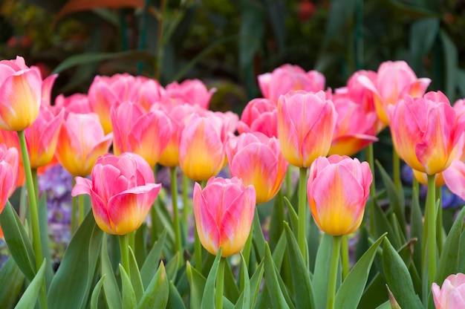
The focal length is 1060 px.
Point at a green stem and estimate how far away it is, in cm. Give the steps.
Position in the image: (431, 228)
Edge pixels: (430, 174), (430, 284)
Size in pixels = 284 − 174 = 110 px
Real size ≈ 8.3 cm
Depth = focal length × real size ÷ size in pixels = 1060 × 8.3 ÷ 110 = 80.0 cm
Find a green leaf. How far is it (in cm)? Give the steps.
Position in the image: (103, 58)
Edge pixels: (55, 67), (151, 54)
Size in pixels = √((151 − 55)² + (67 − 54)²) = 97 px
Real size ≈ 13.9 cm
Depth = focal length × real size ÷ size in pixels = 1060 × 13.9 ÷ 97 = 151.9 cm
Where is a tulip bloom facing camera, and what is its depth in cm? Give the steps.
Position in the image: (119, 192)
Edge pixels: (116, 234), (122, 154)
Size in pixels = √((122 − 116)² + (234 − 154)²) = 80 px
Real size ≈ 5.8 cm
Depth = focal length × real size ÷ size in pixels = 1060 × 5.8 ÷ 80 = 76.8 cm
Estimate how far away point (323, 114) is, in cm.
79.8
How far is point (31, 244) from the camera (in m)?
0.852
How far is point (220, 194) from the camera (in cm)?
74.9
